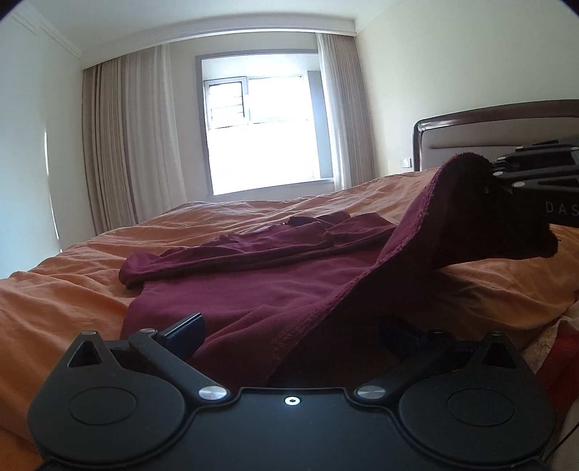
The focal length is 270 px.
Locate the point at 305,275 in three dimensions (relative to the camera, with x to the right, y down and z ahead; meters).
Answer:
(0.016, 0.033, 0.332)

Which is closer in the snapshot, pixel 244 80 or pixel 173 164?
pixel 173 164

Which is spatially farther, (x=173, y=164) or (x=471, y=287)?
(x=173, y=164)

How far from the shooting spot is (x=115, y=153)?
7.405 ft

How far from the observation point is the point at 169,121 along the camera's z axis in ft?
7.74

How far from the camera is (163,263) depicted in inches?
15.39

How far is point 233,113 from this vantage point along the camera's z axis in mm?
3262

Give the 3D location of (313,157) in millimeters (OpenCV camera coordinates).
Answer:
(290, -1264, 3585)

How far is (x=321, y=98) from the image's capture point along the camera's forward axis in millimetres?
3252

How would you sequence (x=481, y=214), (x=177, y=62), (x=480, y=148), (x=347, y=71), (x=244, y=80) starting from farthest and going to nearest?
1. (x=244, y=80)
2. (x=347, y=71)
3. (x=177, y=62)
4. (x=480, y=148)
5. (x=481, y=214)

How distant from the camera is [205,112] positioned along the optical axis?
100.09 inches

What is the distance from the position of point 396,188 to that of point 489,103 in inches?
44.47

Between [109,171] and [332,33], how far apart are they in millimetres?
2952

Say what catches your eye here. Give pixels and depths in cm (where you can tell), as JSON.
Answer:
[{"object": "bed", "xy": [72, 289], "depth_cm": 25.5}, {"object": "sleeve", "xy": [224, 254]}, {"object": "dark headboard", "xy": [471, 123], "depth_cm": 131.9}, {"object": "bright window", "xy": [268, 137]}]

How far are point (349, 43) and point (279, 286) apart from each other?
11.270 ft

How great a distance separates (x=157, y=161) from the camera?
243.1 cm

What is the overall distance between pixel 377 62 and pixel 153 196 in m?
2.76

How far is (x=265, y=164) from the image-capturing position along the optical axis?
11.335 ft
